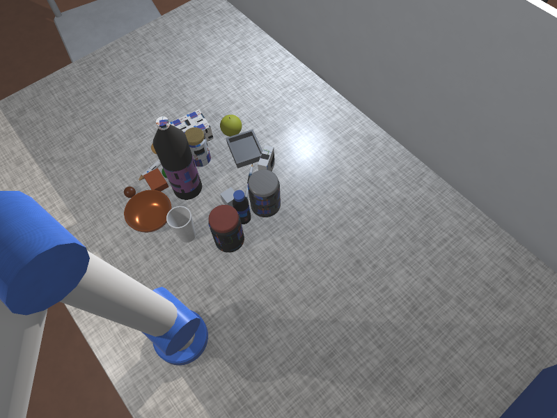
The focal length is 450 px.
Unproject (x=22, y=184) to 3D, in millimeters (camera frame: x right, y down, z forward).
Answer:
(-796, -77, 1402)

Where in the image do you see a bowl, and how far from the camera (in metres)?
(147,211), 1.339 metres

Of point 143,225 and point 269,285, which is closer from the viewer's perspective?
point 269,285

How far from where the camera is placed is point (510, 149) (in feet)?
3.586

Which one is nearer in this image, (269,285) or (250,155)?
(269,285)

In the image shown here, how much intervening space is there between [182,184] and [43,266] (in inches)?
31.12

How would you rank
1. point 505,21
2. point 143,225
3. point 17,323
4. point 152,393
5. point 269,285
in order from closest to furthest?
point 17,323, point 505,21, point 152,393, point 269,285, point 143,225

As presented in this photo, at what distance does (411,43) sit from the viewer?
114.7 cm

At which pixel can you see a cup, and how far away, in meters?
(180, 219), 1.266 meters

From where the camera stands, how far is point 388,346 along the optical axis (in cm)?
113.6

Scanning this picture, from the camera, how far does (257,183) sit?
1226mm

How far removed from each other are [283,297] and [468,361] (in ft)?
1.594

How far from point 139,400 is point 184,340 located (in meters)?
0.223

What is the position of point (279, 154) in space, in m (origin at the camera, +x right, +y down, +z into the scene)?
(0.003, -0.173, 1.430)

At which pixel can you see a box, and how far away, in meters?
(267, 159), 1.317 meters

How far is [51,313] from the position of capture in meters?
1.856

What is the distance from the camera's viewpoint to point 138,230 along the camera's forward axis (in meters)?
1.262

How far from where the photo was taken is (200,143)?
1323mm

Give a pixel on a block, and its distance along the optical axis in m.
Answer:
[228, 196], 1.315 m

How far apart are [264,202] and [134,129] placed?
563 millimetres

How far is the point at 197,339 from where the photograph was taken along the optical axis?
1123 millimetres
